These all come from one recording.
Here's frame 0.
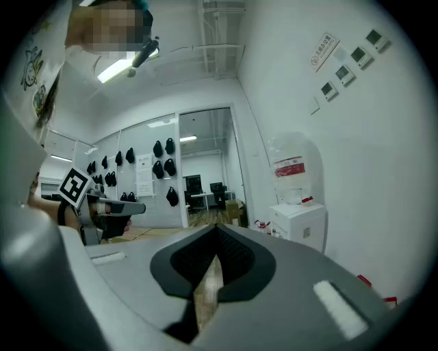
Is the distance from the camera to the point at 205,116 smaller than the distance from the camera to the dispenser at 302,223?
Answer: No.
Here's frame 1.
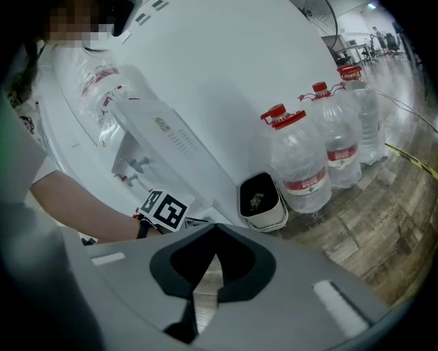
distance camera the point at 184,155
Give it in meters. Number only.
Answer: 0.35
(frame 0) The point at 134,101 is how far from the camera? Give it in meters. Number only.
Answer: 1.62
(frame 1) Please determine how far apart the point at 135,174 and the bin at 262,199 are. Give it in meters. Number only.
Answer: 0.58
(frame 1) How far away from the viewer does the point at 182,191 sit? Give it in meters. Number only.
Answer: 0.35
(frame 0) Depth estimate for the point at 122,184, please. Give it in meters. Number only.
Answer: 1.39
